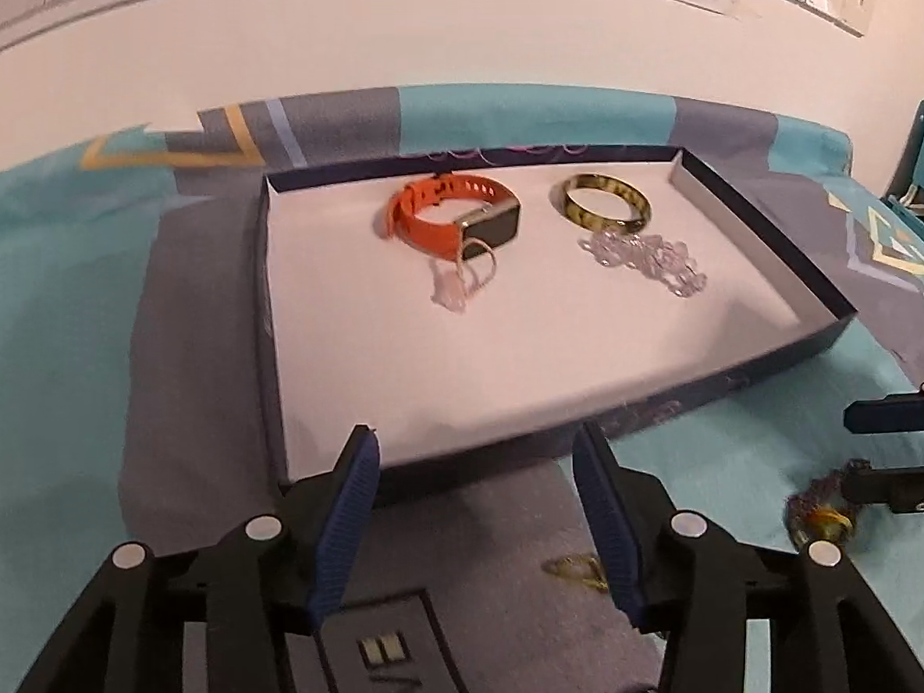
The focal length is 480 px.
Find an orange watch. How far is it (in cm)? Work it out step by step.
Position in the image: (490, 225)
Endpoints: (385, 218), (518, 218)
Size in pixels = 518 - 385 = 133 px
Physical size ≈ 7.1 cm
Distance = focal length * physical size / size in pixels = 480 * 7.1 / 133 = 25.6 cm
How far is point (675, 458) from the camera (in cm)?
17.8
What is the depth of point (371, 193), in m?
0.271
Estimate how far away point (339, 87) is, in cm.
30.9
